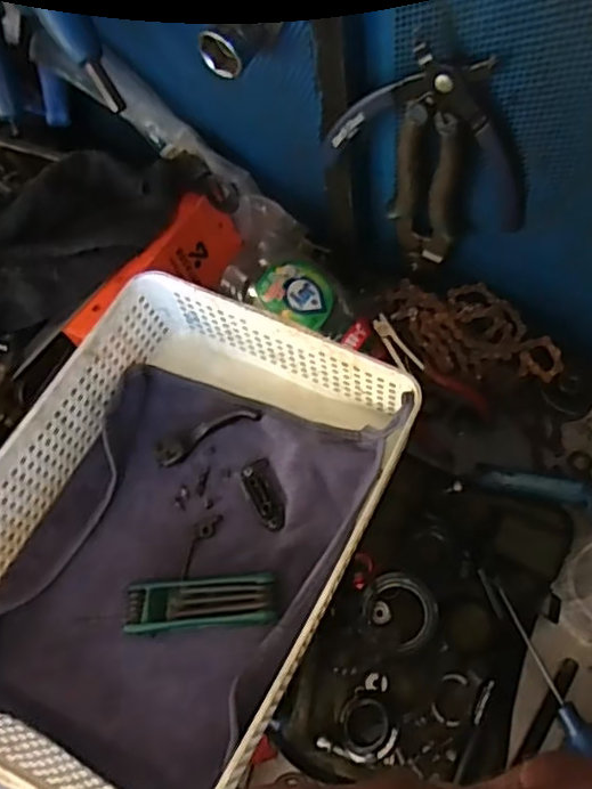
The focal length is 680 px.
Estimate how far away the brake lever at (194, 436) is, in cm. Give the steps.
Opposite edges: (157, 461), (259, 410)
True size across the line of sight ≈ 9.2 cm
Size in the image = √((259 − 157)² + (461 − 410)²) = 114 px
Depth = focal length × true size / size in the image = 680 × 9.2 / 114 = 54.9 cm
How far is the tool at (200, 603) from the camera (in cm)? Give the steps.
Opposite edges: (127, 608), (275, 596)
True size across the line of sight ≈ 10.7 cm
Size in the image = √((275 − 127)² + (608 − 596)²) = 148 px
Depth = focal length × true size / size in the image = 680 × 10.7 / 148 = 49.2 cm
